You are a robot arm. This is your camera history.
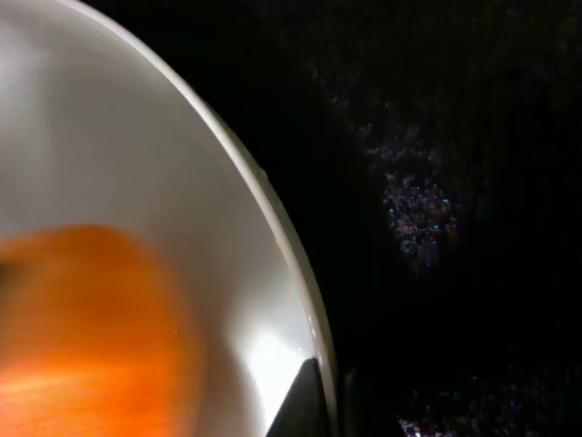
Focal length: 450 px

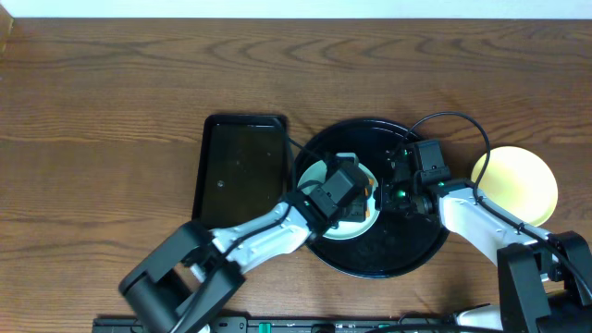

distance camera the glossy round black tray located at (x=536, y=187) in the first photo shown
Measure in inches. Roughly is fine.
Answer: 3 in
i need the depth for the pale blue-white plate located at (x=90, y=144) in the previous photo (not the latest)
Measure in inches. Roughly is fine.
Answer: 5 in
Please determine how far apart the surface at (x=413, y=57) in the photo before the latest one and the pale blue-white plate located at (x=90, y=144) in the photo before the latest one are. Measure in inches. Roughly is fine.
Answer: 4 in
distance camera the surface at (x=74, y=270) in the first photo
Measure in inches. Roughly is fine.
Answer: 5 in
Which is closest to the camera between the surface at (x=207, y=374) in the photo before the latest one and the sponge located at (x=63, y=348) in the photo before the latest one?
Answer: the surface at (x=207, y=374) in the photo before the latest one
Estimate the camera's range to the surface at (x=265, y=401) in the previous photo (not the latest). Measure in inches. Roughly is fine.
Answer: 4 in
